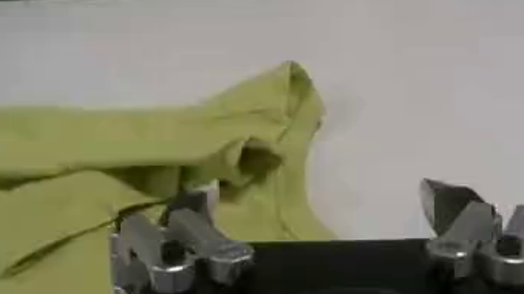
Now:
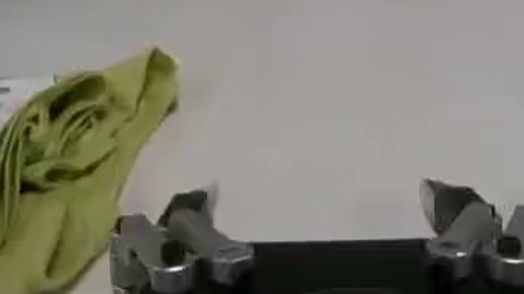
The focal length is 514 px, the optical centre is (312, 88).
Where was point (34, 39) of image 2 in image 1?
[55, 50]
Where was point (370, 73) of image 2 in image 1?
[393, 102]
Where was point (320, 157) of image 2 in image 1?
[343, 191]
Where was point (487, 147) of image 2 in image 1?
[515, 189]
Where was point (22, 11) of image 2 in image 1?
[43, 20]
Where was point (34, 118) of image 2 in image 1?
moved
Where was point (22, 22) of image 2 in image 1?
[43, 31]
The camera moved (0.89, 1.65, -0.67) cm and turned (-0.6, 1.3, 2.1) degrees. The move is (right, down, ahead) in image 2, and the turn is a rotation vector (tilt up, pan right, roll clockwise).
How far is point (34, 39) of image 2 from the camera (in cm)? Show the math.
Same point in image 1: (55, 50)
Lens distortion: small
Without the rotation = (55, 50) rotated by (0.6, -1.3, -2.1) degrees = (39, 54)
Disparity in y = 54 - 39 = 15 px
Pixels from centre = 54 - 88 = -34 px
Depth = (focal length * move down - pixels from centre * move ahead) / disparity = (514 * 1.65 - (-34) * (-0.67)) / 15 = (848.1 - 22.78) / 15 = 825.32 / 15 = 55.0 cm
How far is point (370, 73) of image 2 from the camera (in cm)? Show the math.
Same point in image 1: (393, 102)
Lens distortion: small
Without the rotation = (393, 102) rotated by (0.6, -1.3, -2.1) degrees = (381, 94)
Disparity in y = 94 - 73 = 21 px
Pixels from centre = 94 - 88 = 6 px
Depth = (focal length * move down - pixels from centre * move ahead) / disparity = (514 * 1.65 - 6 * (-0.67)) / 21 = (848.1 - (-4.02)) / 21 = 852.12 / 21 = 40.6 cm
